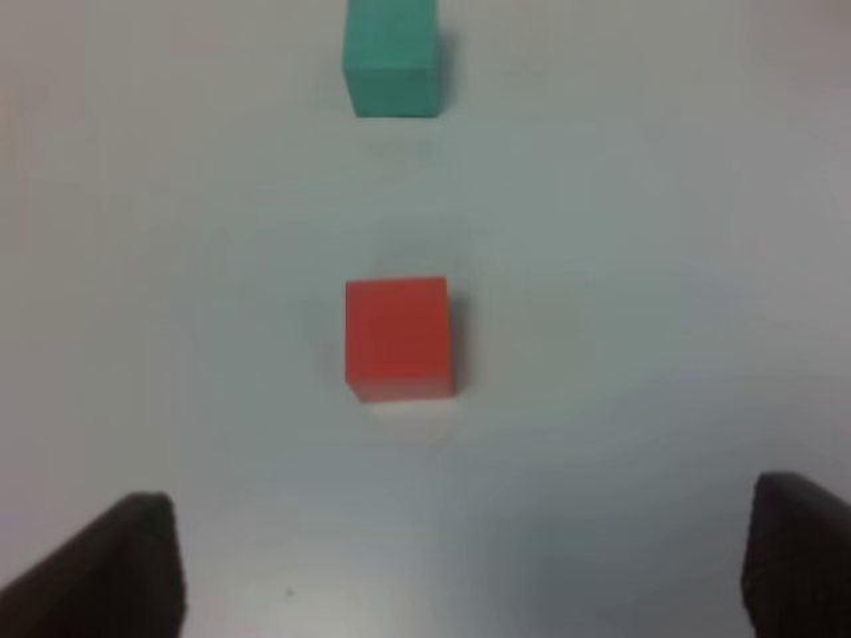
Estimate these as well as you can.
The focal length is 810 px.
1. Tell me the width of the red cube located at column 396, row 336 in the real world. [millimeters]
40 mm, roughly.
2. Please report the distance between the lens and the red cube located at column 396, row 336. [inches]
Approximately 11.9 in.
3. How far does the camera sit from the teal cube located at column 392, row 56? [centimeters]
Around 35.9 cm.
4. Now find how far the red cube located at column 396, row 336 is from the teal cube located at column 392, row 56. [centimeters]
13.5 cm or so.
